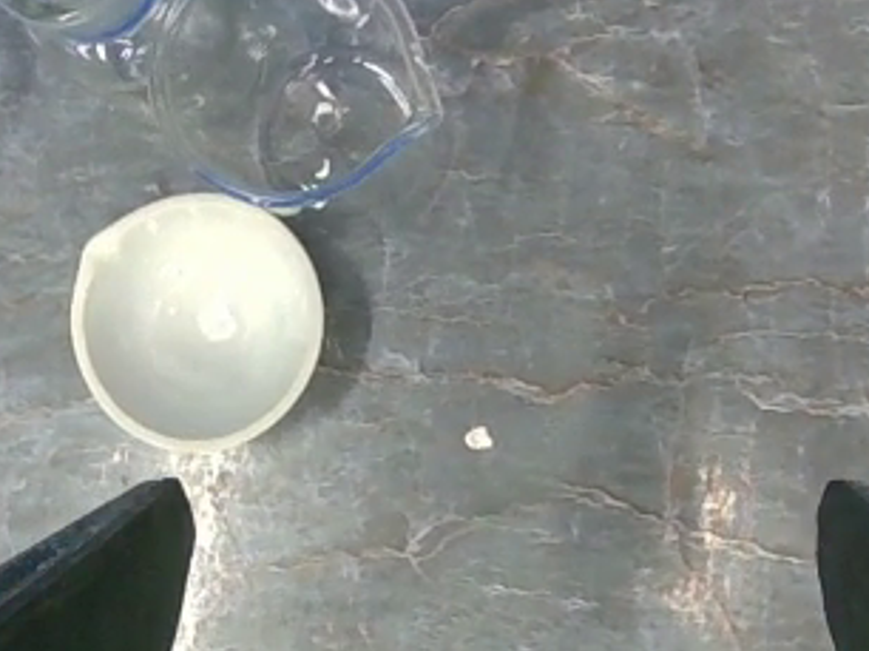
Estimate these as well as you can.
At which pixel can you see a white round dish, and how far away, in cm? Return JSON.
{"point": [197, 319], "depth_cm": 28.8}

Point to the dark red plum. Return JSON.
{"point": null}

